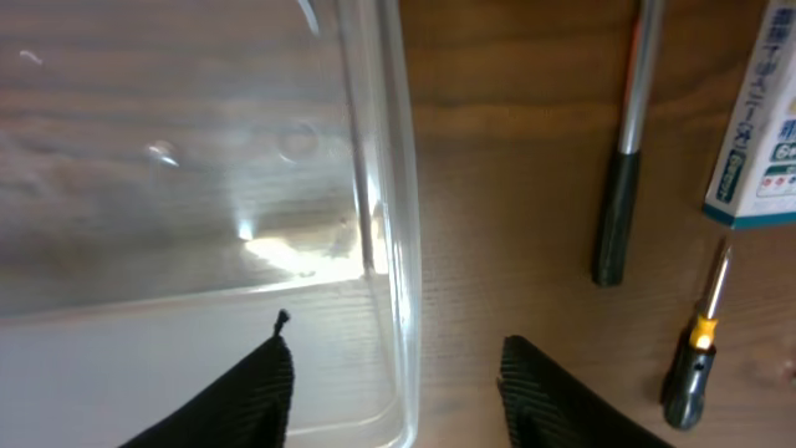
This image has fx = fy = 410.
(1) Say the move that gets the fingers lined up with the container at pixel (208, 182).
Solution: left: 8.9 centimetres and up: 0.9 centimetres
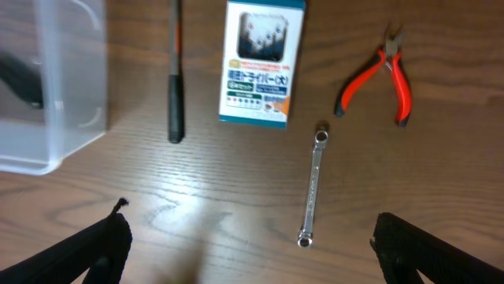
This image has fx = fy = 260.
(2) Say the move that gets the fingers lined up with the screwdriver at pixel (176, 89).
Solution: left: 8.6 centimetres and up: 0.3 centimetres
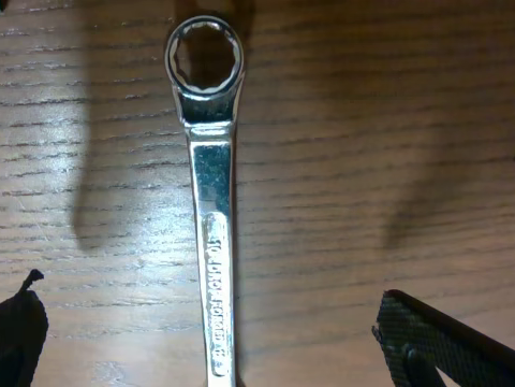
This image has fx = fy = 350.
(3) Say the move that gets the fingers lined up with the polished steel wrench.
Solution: left: 0.0 centimetres and up: 5.6 centimetres
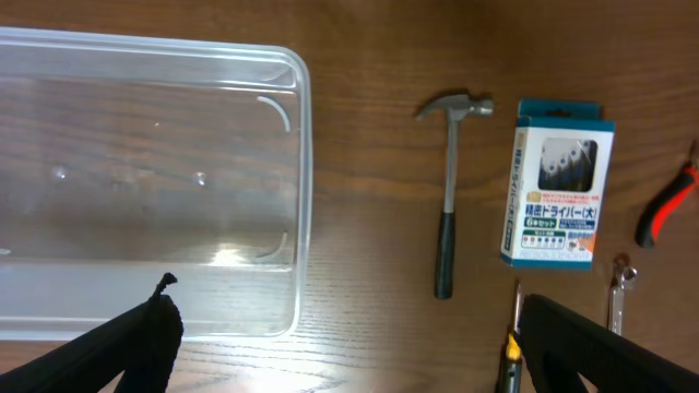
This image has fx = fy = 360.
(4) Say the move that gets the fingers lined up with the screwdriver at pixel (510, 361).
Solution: right: 15.6 centimetres and down: 21.4 centimetres
